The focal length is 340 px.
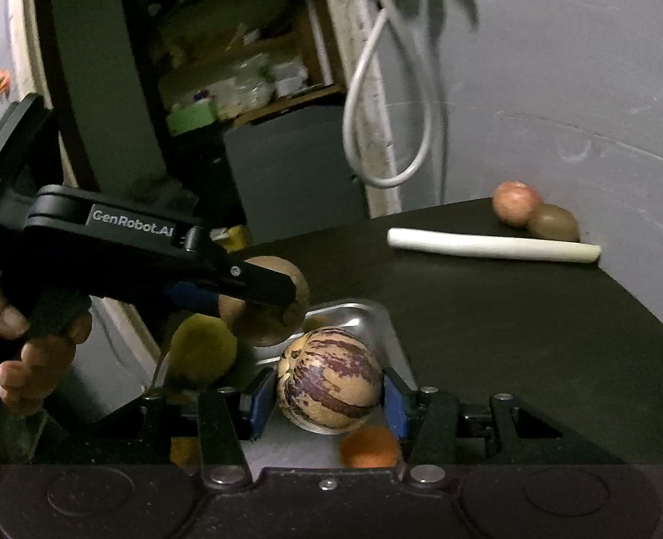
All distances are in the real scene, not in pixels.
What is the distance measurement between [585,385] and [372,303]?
0.189 metres

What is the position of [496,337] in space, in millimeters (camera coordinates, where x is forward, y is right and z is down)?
(250, 133, 53)

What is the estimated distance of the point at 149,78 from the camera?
152.3cm

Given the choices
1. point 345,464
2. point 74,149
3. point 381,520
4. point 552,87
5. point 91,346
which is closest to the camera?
point 381,520

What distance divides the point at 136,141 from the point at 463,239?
1.857 m

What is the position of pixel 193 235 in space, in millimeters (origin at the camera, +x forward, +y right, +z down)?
(130, -55, -14)

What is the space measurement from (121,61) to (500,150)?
6.437 feet

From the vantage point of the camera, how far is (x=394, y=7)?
16.62 inches

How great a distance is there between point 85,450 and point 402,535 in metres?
0.064

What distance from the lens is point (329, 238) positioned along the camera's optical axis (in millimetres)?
451

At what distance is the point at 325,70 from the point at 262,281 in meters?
1.798

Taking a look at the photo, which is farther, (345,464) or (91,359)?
(91,359)

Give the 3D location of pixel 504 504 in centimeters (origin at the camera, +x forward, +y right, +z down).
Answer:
(4.0, 2.8, 3.7)

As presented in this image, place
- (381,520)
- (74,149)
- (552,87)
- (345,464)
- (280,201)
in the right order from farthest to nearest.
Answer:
(280,201) > (74,149) > (552,87) > (345,464) > (381,520)

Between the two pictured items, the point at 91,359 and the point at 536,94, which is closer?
the point at 536,94

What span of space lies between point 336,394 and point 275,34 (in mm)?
2035

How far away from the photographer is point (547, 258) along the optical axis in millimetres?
315

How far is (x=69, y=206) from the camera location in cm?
10.5

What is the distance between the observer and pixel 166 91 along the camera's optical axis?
160.2 cm

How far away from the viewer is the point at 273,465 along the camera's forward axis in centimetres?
19.0

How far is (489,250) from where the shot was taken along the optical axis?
1.103 feet

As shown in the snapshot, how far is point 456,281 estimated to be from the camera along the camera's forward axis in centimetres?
32.3

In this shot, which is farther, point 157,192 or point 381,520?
point 157,192
